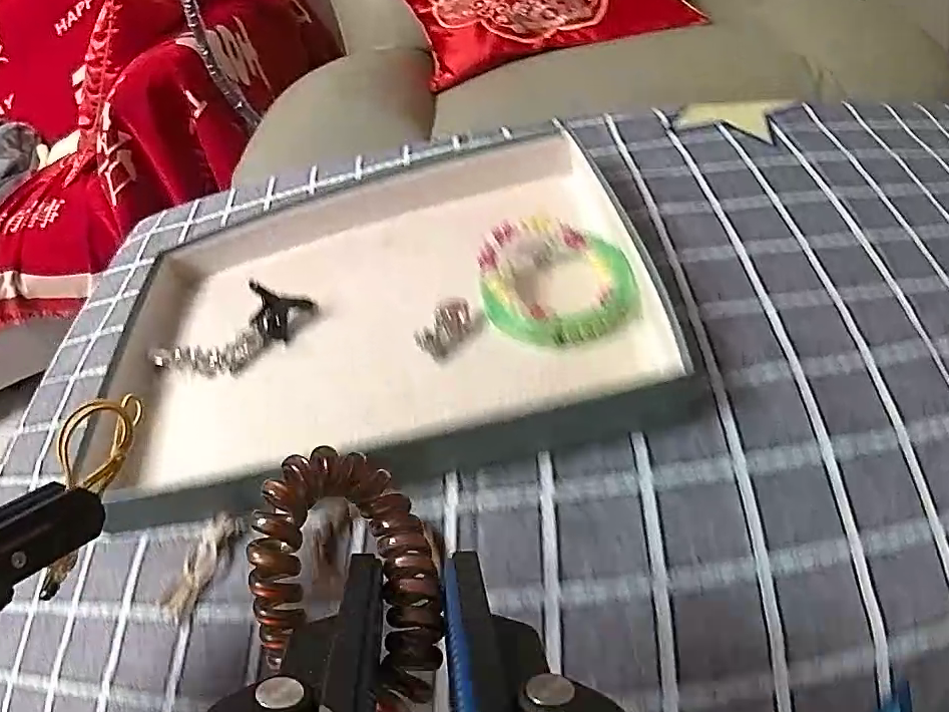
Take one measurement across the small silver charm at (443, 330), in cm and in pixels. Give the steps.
Actual size ≈ 3.1 cm
Edge pixels: (425, 349), (469, 304)
Size in pixels = √((469 - 425)² + (349 - 304)²) = 63 px
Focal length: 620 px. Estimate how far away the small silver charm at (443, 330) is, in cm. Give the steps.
Depth = focal length × actual size / size in pixels = 620 × 3.1 / 63 = 30.5 cm
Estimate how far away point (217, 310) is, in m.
0.38
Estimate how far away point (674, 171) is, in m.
0.34
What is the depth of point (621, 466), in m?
0.23
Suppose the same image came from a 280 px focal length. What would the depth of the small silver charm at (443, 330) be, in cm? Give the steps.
Depth = focal length × actual size / size in pixels = 280 × 3.1 / 63 = 13.8 cm
